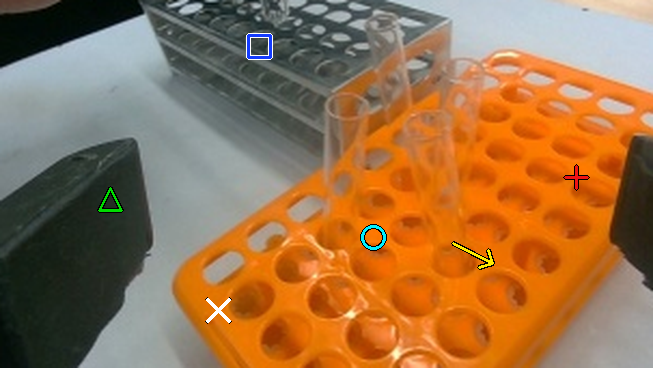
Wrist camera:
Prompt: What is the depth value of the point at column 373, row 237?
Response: 7.8 in

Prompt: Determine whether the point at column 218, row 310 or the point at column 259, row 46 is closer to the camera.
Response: The point at column 218, row 310

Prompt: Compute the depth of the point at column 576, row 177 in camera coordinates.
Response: 8.1 in

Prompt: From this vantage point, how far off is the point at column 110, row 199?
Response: 3.1 in

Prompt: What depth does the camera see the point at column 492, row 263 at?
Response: 7.1 in

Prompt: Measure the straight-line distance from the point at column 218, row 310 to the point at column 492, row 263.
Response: 4.2 in

